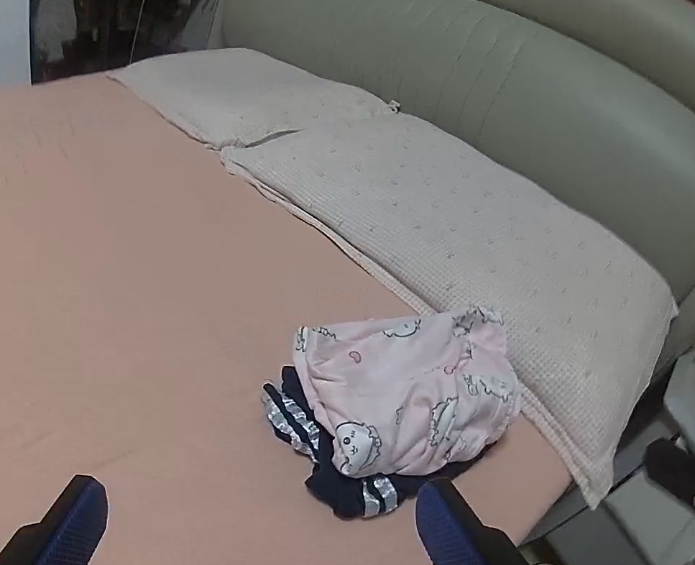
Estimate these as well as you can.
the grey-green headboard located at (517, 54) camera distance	71.6 cm.
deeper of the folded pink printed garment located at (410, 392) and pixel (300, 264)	Pixel (300, 264).
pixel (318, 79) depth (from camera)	95.4 cm.
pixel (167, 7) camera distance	161.7 cm.
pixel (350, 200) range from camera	60.3 cm.
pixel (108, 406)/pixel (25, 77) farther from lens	Pixel (25, 77).
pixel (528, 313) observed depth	48.1 cm.
